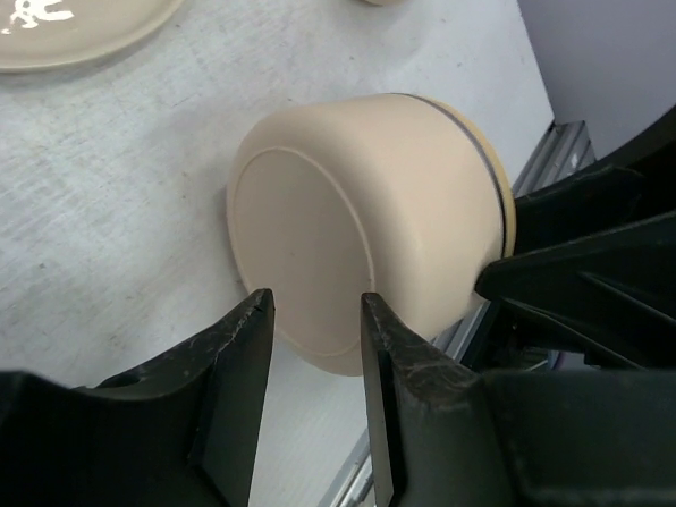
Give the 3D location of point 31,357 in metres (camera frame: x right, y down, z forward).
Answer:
(-0.115, 0.039, 0.163)

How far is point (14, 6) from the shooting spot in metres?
0.156

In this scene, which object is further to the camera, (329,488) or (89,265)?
(329,488)

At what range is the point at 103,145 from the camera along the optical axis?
0.598 feet

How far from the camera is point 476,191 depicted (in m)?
0.167

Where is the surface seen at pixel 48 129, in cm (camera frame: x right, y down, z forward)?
(-11.2, -4.8, 16.9)

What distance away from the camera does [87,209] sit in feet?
0.583

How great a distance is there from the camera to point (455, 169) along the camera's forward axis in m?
0.163

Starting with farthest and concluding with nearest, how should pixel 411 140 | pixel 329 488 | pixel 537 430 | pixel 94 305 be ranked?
pixel 329 488 > pixel 94 305 > pixel 411 140 > pixel 537 430

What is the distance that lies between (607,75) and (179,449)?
59.9 centimetres

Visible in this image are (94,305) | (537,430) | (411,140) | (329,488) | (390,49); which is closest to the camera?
(537,430)

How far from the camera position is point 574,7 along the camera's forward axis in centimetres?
47.4

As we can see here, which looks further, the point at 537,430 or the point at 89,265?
the point at 89,265

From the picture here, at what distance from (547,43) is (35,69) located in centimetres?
53.0

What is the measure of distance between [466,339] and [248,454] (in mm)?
291

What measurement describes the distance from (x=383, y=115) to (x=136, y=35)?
107mm

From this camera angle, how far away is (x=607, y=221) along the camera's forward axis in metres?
0.192

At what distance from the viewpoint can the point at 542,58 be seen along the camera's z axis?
52.5 centimetres

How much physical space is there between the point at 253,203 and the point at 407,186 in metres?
0.070

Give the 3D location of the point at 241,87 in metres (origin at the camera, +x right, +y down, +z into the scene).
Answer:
(-0.050, -0.086, 0.228)

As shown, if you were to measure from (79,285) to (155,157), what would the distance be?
64 mm

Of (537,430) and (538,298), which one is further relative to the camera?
(538,298)

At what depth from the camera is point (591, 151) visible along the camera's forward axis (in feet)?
1.899
